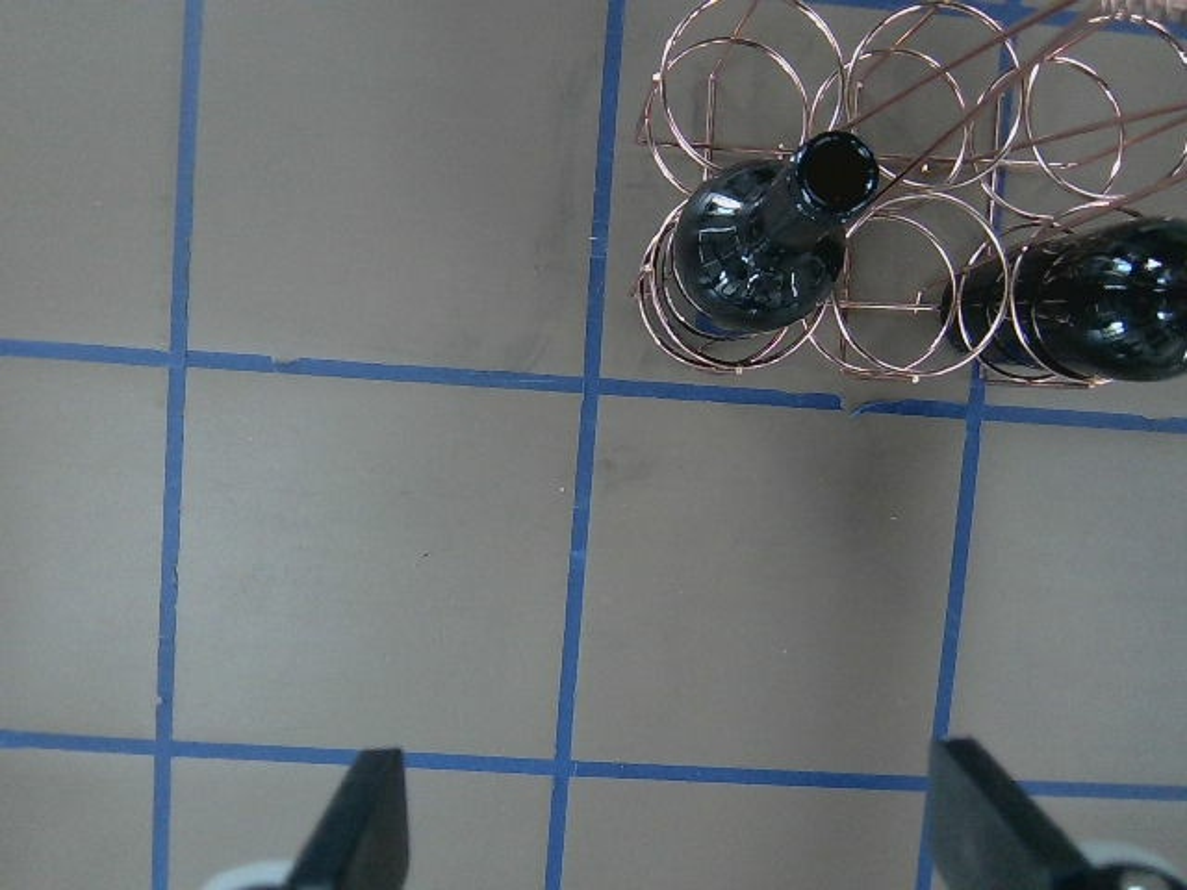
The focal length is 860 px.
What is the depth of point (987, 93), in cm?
50.2
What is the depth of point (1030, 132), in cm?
50.9
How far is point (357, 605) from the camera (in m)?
0.523
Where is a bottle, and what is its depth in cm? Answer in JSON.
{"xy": [761, 230], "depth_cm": 32.1}
